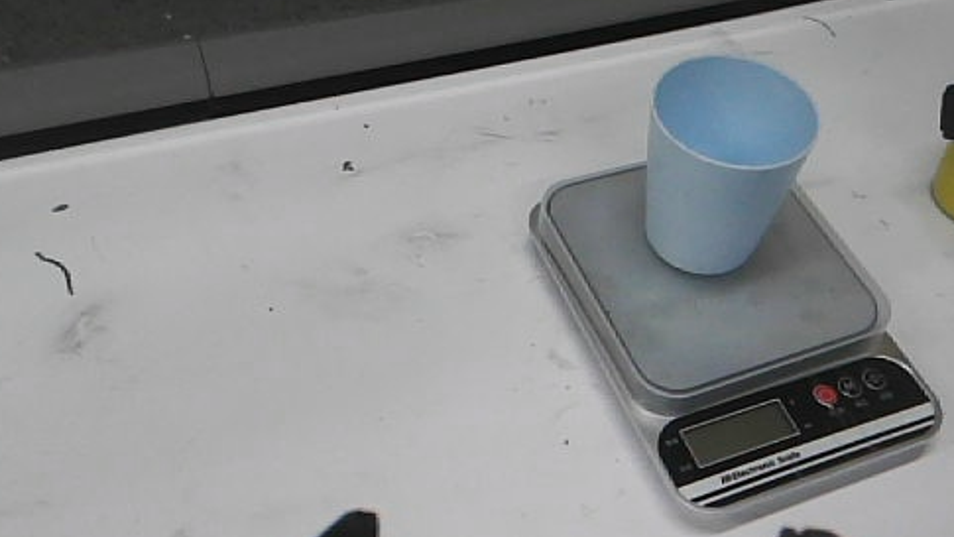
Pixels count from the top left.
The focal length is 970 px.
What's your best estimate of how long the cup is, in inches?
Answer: approximately 3.9 inches
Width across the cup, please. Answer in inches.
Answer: approximately 2.7 inches
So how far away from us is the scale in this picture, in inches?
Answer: approximately 18.1 inches
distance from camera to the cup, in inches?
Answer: approximately 18.0 inches
